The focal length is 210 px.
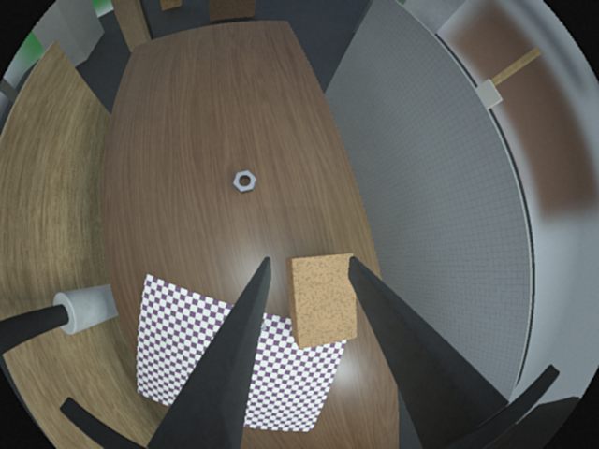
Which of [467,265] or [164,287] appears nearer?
[164,287]

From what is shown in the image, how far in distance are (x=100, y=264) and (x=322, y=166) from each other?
0.73 meters

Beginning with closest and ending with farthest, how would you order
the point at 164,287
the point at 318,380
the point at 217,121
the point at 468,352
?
the point at 164,287 < the point at 318,380 < the point at 217,121 < the point at 468,352

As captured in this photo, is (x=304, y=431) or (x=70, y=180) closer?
(x=304, y=431)

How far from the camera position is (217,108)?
0.34 metres

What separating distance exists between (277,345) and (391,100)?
0.71 meters

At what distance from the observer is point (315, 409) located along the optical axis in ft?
0.95

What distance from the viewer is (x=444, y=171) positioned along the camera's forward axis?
0.43 metres

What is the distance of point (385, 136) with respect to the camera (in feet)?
2.01

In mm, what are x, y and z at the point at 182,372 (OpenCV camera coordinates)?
(-204, 260, 254)

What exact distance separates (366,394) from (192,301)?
0.40 m

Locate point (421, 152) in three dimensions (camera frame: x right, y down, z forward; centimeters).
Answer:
(34.6, -20.3, 48.7)

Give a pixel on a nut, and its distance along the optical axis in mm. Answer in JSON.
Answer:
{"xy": [241, 178], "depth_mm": 323}

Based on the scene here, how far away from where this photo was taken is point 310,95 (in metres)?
0.39

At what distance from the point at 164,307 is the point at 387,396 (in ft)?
1.64

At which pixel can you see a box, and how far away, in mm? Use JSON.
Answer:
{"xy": [321, 299], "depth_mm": 273}

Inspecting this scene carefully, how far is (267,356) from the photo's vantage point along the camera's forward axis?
29.3 centimetres

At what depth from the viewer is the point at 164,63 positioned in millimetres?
327

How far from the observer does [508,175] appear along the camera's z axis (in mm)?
256
